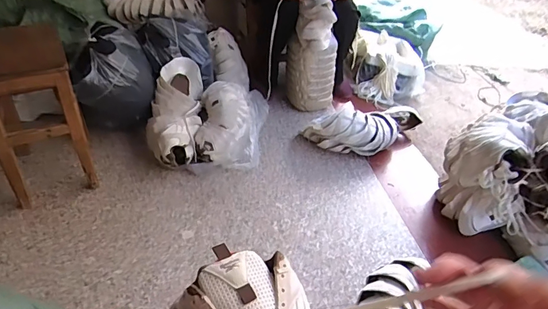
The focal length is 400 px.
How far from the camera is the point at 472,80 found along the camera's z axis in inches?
89.76

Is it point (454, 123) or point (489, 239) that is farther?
point (454, 123)

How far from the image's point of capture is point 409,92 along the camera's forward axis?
6.251 ft

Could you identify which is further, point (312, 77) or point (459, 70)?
point (459, 70)

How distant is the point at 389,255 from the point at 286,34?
922 millimetres

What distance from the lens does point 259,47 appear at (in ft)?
6.232

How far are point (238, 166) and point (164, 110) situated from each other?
1.041ft

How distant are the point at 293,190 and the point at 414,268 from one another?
455 mm

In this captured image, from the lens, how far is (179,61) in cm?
146.6

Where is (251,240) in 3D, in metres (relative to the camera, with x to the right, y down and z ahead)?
(-0.061, 0.236, 1.107)

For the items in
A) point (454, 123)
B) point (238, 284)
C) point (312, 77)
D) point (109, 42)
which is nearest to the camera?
point (238, 284)

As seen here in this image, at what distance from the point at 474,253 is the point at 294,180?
1.846ft

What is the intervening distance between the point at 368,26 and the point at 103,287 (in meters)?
1.775

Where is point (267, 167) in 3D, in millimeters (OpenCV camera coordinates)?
(-23, 44, 1364)

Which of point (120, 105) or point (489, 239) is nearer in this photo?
point (489, 239)

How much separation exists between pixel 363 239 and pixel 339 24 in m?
0.853

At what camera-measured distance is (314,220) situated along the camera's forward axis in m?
1.184

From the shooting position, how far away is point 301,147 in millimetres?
1468

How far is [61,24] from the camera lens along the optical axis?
1.671 metres

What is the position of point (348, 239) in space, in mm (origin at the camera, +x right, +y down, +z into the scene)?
(207, 239, 1132)

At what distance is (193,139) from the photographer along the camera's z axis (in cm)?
132.3

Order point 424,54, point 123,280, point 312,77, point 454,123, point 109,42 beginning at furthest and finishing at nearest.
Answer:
point 424,54
point 454,123
point 312,77
point 109,42
point 123,280

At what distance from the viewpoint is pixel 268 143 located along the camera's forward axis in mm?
1475
